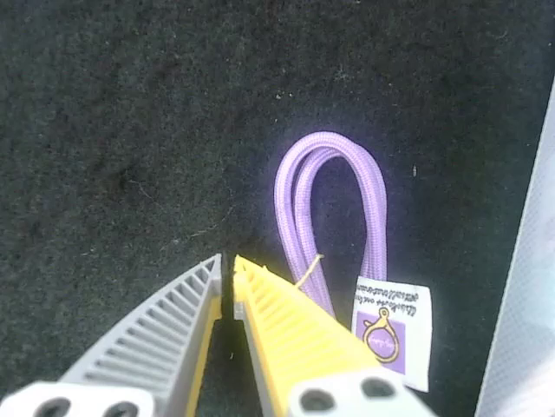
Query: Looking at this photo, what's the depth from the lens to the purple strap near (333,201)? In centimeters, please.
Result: 14.0 centimeters.
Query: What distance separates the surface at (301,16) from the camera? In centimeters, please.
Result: 14.1 centimeters.
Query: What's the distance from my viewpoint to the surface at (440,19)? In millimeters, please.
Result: 144 millimeters.
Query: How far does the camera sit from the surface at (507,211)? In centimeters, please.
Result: 14.0 centimeters.
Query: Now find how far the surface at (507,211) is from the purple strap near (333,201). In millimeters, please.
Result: 62 millimeters.
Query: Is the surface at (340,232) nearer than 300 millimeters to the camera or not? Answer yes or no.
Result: Yes.
